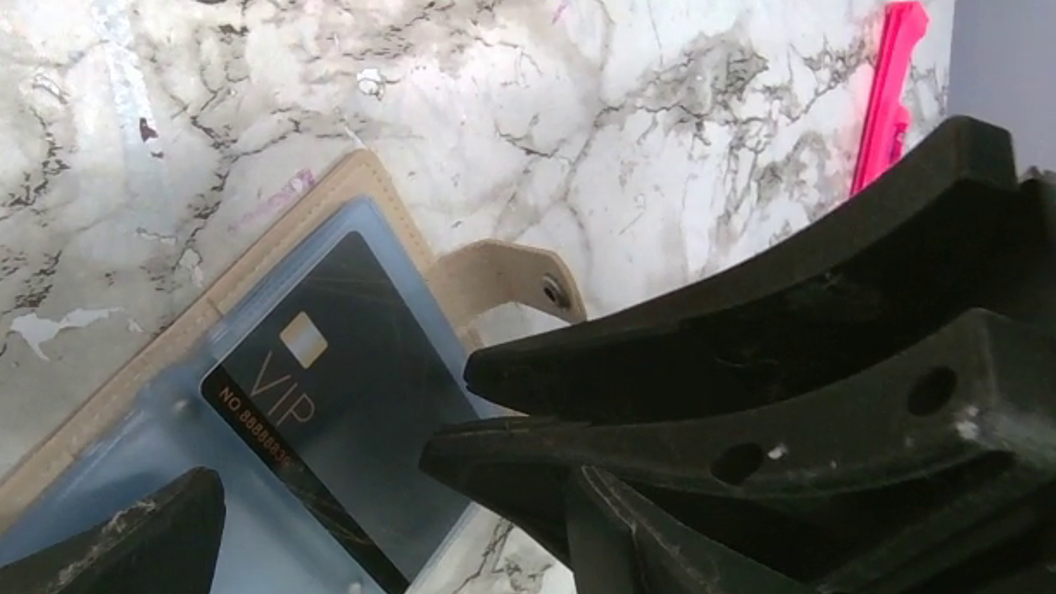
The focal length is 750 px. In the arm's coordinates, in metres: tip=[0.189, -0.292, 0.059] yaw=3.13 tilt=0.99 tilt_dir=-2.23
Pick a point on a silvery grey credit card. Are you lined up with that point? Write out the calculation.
Silvery grey credit card: pixel (332, 389)
Where the gripper would land if lowered vertically: (297, 455)
Error right in the picture ≈ 0.011 m
Error up in the picture ≈ 0.014 m
Picture right, in the arm's axes = (cos(yaw), sin(yaw)) = (cos(3.13), sin(3.13)) = (-1.000, 0.012)
Picture up, in the arm's axes = (-sin(yaw), cos(yaw)) = (-0.012, -1.000)
Move = error right · picture right + error up · picture up = 0.011 · (-1.000, 0.012) + 0.014 · (-0.012, -1.000) = (-0.011, -0.014) m
Goal = tip + move = (0.189, -0.292) + (-0.011, -0.014) = (0.178, -0.306) m
Length of the move = √((-0.011)² + (-0.014)²) = 0.018 m
Lined up (within 0.02 m)? 0.018 < 0.02, so yes
